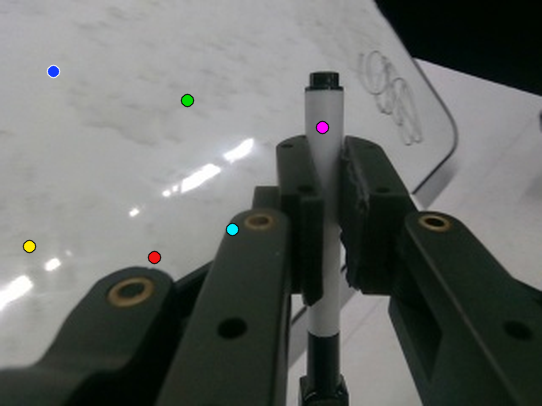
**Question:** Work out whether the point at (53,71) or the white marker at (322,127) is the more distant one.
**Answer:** The point at (53,71).

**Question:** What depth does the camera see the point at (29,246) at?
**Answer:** 17.2 cm.

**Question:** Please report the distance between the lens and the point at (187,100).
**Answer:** 22.2 cm.

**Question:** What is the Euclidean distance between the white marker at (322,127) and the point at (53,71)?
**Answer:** 16.2 cm.

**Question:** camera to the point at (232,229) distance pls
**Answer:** 7.8 cm.

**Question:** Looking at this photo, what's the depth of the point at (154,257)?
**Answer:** 19.2 cm.

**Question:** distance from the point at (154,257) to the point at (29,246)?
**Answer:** 5.4 cm.

